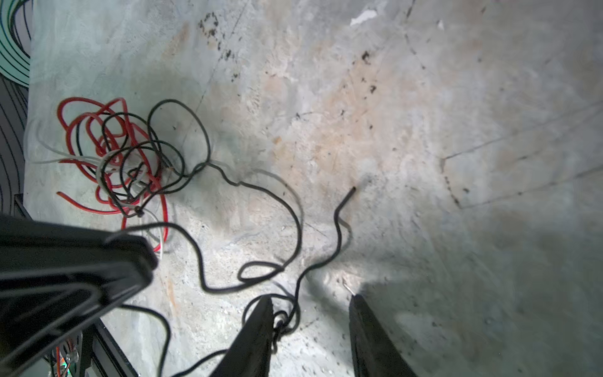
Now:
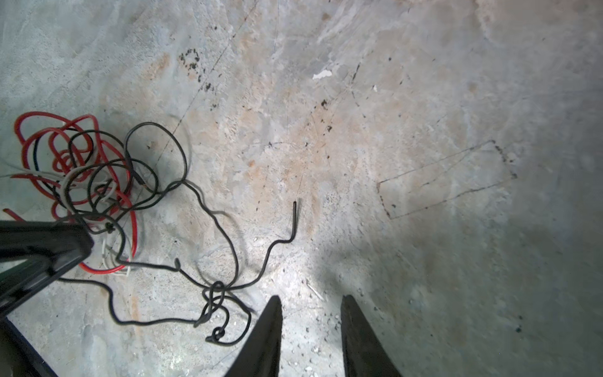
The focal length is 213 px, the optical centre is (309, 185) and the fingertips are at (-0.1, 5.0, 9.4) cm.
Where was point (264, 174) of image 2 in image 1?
[291, 153]
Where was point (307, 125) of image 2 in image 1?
[344, 87]
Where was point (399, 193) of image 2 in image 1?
[476, 173]
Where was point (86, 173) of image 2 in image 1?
[120, 157]
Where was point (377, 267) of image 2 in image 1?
[439, 271]
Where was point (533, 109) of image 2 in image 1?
out of view
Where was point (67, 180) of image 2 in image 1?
[101, 165]
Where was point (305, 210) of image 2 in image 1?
[341, 195]
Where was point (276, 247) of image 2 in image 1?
[307, 238]
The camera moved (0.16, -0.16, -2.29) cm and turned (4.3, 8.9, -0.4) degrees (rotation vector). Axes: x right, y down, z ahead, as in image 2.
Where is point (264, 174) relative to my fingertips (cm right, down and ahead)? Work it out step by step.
Same point in image 1: (291, 153)
Lens distortion: small
Corrected for the turn = (291, 153) rotated by (-4.3, -8.9, 0.4) degrees = (257, 168)
Disparity in x = 257 - 264 = -7 px, too small to triangulate
Depth by eye ≈ 13.3 cm
Right of the camera = (x - centre x) * depth / focal length = (264 - 309) * 13.3 / 213 = -2.8 cm
Down from the camera = (y - centre y) * depth / focal length = (174 - 185) * 13.3 / 213 = -0.7 cm
Offset = (right, down, depth) - fingertips = (-2.8, -0.7, 13.3) - (-0.1, 5.0, 9.4) = (-2.7, -5.7, 3.9) cm
Between the fingers? no
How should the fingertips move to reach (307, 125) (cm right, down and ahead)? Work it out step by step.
Same point in image 1: (344, 87)
Lens distortion: small
Corrected for the turn = (344, 87) rotated by (-4.3, -8.9, 0.4) degrees = (311, 107)
Disparity in y = 107 - 125 = -18 px
Pixels from centre = 107 - 185 = -78 px
Depth = (focal length * move down - pixels from centre * move ahead) / disparity = (213 * (-0.16) - (-78) * (-2.29)) / (-18) = (-34.08 - 178.62) / (-18) = -212.7 / (-18) = 11.8 cm
Right of the camera ≈ -0.1 cm
Down from the camera ≈ -3.1 cm
Offset = (right, down, depth) - fingertips = (-0.1, -3.1, 11.8) - (-0.1, 5.0, 9.4) = (0.0, -8.1, 2.4) cm
Between the fingers? no
